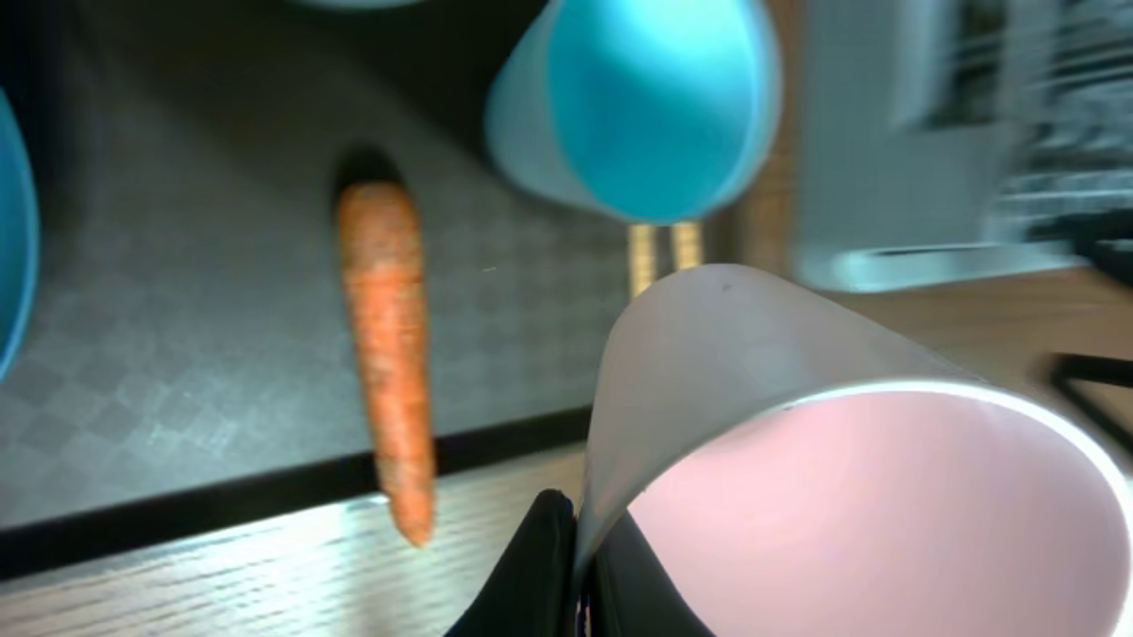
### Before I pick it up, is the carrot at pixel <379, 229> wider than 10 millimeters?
Yes.

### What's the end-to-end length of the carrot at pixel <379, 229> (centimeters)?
About 13 centimeters.

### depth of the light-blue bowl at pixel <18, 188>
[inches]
About 5 inches.

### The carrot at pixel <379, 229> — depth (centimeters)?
About 19 centimeters.

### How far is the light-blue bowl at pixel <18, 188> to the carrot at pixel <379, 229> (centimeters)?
About 9 centimeters.

